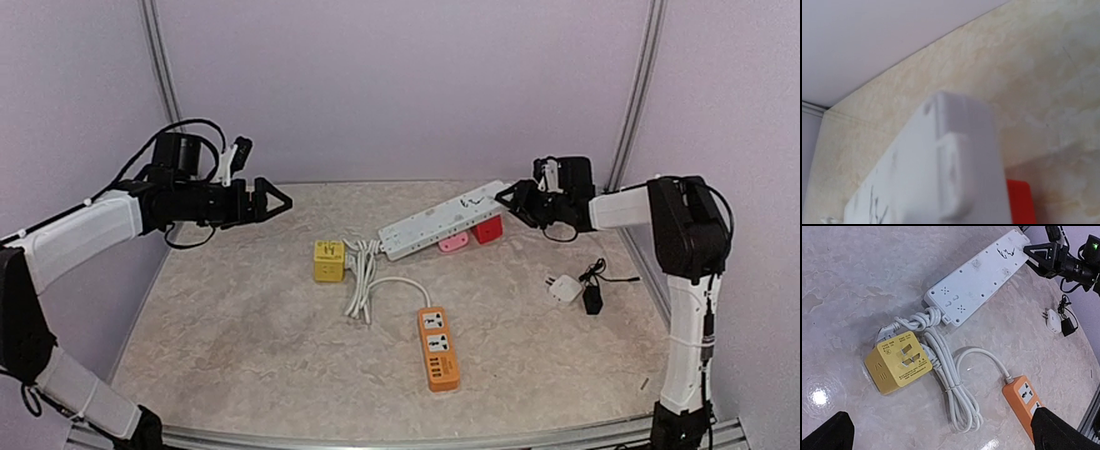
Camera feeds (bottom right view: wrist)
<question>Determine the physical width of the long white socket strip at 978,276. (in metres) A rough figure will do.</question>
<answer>0.08 metres</answer>
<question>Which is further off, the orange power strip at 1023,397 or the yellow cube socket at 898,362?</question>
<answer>The orange power strip</answer>
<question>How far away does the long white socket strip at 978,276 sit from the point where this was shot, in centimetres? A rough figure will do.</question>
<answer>40 centimetres</answer>
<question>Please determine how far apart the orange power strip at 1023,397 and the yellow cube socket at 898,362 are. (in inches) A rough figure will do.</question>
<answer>10 inches</answer>
